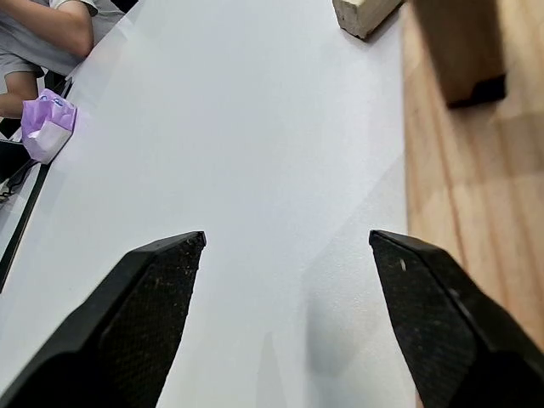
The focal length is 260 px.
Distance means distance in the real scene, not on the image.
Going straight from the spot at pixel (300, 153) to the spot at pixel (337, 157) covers 0.027 meters.
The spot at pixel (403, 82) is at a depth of 0.149 meters.
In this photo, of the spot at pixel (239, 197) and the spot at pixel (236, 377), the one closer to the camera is the spot at pixel (236, 377).
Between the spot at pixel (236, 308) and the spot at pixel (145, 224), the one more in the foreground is the spot at pixel (236, 308).
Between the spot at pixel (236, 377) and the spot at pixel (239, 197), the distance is 0.113 meters.
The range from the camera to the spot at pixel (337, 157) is 0.157 meters.
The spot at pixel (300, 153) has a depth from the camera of 0.173 meters.
